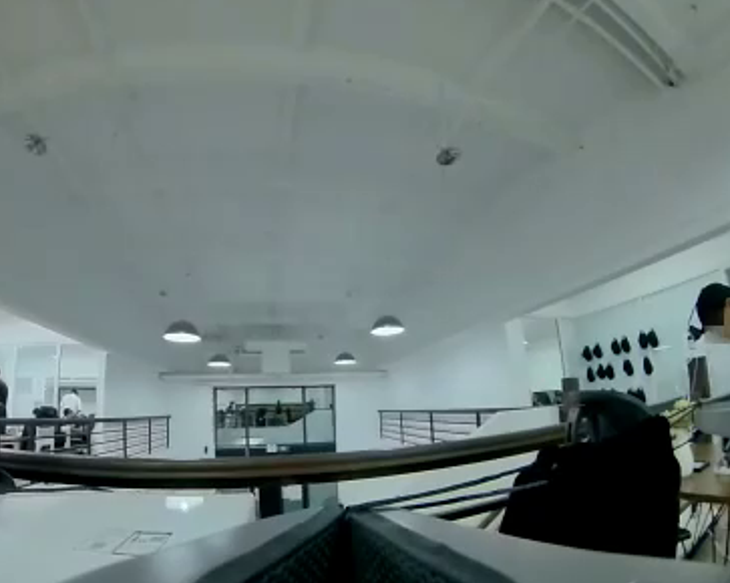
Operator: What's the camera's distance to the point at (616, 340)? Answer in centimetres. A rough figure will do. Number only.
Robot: 386
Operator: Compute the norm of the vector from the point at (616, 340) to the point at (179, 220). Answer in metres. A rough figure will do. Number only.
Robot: 6.06
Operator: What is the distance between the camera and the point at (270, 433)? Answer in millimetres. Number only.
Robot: 5886
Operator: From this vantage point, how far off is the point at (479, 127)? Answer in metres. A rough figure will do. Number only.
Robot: 2.70
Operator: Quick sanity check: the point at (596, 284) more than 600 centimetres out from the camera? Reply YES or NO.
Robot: NO
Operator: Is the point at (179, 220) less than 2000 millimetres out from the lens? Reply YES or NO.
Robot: NO
